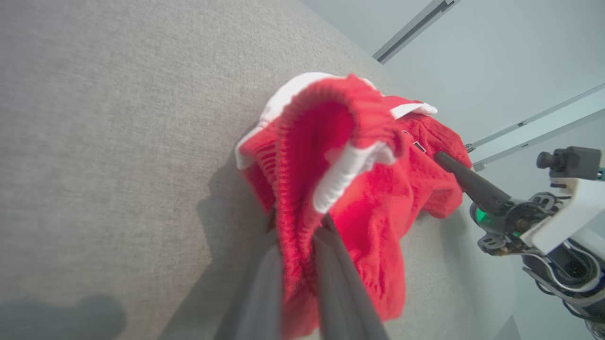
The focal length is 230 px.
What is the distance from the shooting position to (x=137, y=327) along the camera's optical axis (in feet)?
0.28

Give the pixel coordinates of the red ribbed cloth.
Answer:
(302, 226)

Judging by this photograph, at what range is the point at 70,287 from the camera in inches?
3.00

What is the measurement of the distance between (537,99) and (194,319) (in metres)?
1.55

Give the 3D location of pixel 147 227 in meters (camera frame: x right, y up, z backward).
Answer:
(-0.066, -0.019, -0.097)

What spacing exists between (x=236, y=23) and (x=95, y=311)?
7.98 inches

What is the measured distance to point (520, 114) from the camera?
113.1cm

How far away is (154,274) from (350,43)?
38.2cm

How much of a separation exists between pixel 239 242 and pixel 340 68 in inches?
9.41

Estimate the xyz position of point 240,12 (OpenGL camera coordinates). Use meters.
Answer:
(-0.053, 0.144, -0.193)

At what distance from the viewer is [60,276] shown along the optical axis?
75 mm

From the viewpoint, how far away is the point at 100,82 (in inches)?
4.03

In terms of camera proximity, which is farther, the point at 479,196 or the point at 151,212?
the point at 479,196

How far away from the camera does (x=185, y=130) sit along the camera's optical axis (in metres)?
0.12

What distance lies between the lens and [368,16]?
62.9cm

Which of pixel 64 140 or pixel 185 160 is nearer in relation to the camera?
pixel 64 140

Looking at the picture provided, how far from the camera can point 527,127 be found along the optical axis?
1166 mm

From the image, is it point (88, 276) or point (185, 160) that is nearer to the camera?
point (88, 276)
